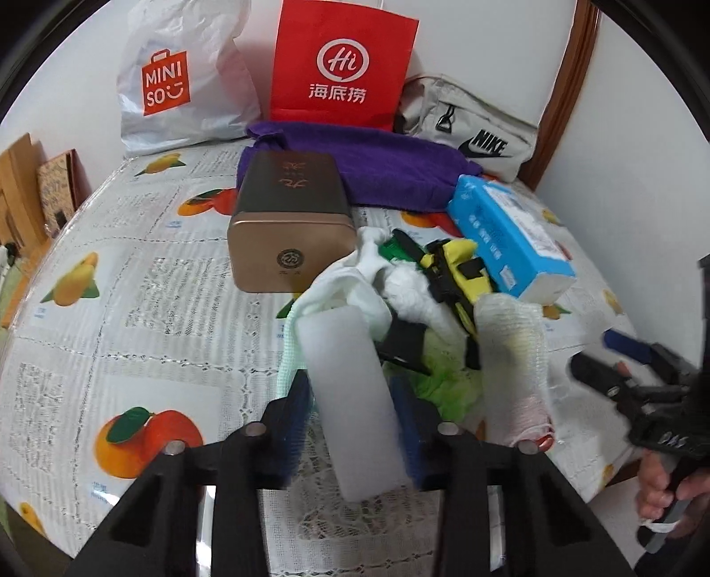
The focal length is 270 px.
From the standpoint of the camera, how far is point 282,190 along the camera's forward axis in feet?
0.55

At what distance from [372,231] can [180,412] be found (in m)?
0.17

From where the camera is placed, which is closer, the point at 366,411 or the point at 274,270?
the point at 366,411

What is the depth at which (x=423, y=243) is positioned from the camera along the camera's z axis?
26.7 cm

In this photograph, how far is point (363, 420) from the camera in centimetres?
10.1

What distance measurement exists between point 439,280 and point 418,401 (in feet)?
0.30

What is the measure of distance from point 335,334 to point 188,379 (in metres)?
0.10

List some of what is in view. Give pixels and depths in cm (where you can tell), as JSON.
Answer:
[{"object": "white sponge", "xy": [337, 346], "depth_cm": 11.3}, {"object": "green cloth", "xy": [443, 381], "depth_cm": 13.5}, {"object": "white cloth", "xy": [355, 283], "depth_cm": 14.1}, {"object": "red paper bag", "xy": [342, 66]}, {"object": "white plastic bag", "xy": [177, 80]}, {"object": "brown tin box", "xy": [289, 221], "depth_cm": 15.1}]

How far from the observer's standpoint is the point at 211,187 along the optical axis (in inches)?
10.38

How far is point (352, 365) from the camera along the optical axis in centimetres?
11.0

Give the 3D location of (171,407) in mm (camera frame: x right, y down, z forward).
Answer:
(-102, 57, 124)

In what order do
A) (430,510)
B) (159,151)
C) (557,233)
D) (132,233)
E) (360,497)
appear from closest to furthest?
(360,497), (430,510), (132,233), (159,151), (557,233)

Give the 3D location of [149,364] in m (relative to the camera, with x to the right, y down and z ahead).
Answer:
(-0.127, 0.035, 0.135)

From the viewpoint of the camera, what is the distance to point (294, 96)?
14.04 inches

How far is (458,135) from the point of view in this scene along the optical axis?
1.386 feet

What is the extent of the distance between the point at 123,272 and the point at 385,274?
21.6 centimetres

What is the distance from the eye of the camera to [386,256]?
0.19 metres

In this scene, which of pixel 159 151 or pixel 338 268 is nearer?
pixel 338 268
